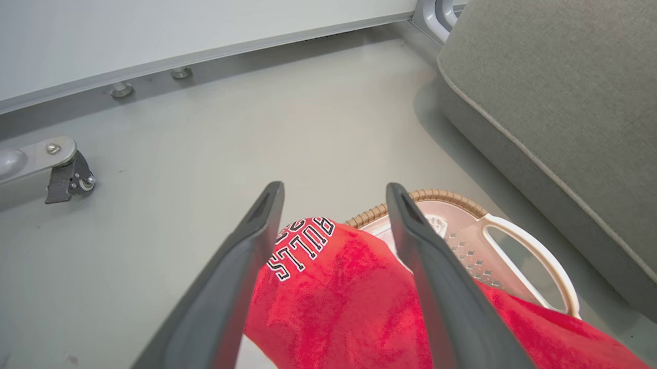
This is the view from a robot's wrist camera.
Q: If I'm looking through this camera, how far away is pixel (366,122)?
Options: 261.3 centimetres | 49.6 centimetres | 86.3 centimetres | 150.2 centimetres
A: 49.6 centimetres
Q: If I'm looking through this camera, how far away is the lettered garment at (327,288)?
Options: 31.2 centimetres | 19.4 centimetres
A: 19.4 centimetres
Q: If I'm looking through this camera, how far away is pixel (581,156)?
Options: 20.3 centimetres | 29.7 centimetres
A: 29.7 centimetres
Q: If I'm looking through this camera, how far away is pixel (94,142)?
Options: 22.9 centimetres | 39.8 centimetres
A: 39.8 centimetres
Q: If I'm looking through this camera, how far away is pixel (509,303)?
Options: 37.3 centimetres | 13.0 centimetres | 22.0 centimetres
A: 22.0 centimetres
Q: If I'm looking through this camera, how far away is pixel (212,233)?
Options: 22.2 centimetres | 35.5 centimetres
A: 35.5 centimetres
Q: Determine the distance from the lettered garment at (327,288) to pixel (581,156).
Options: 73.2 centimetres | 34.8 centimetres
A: 34.8 centimetres
